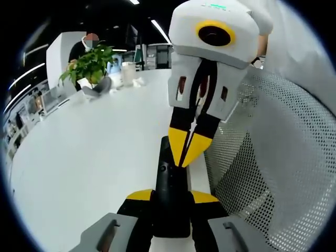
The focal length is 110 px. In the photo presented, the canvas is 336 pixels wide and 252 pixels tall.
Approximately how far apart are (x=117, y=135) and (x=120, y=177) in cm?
10.4

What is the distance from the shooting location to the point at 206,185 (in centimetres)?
13.2

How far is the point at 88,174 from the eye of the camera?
0.136m

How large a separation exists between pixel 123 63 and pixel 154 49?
653.1cm

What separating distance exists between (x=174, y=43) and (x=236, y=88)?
75 millimetres

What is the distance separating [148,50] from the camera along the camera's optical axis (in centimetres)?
495.4

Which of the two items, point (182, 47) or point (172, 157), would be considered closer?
point (182, 47)

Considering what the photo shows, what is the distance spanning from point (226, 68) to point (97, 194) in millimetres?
220

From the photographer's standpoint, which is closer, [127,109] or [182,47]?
[182,47]

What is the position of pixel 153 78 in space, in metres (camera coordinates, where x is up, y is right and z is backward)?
(0.401, -0.139, -0.687)

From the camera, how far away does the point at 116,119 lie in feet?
0.858

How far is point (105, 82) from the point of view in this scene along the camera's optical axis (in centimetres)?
46.7

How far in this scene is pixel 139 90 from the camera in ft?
1.515

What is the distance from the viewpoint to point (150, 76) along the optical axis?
76.2 cm

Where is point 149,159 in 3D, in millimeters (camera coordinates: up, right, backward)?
(-35, -39, -168)

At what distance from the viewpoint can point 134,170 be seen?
150 millimetres

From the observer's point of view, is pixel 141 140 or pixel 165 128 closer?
pixel 141 140

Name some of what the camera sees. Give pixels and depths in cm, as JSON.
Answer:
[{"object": "black remote", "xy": [170, 184], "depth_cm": 12.1}]
